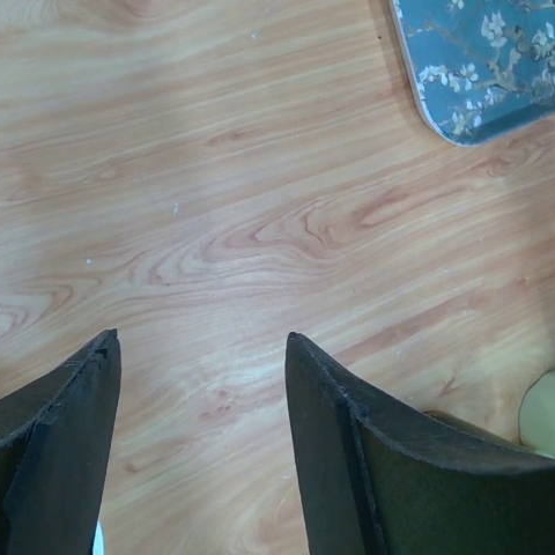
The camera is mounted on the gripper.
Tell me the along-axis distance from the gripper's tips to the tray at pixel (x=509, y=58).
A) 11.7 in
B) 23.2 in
A
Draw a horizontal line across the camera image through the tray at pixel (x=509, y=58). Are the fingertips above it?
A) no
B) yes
A
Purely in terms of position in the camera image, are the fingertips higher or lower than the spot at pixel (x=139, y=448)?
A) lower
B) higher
B
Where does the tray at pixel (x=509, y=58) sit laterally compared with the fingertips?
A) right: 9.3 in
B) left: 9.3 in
A
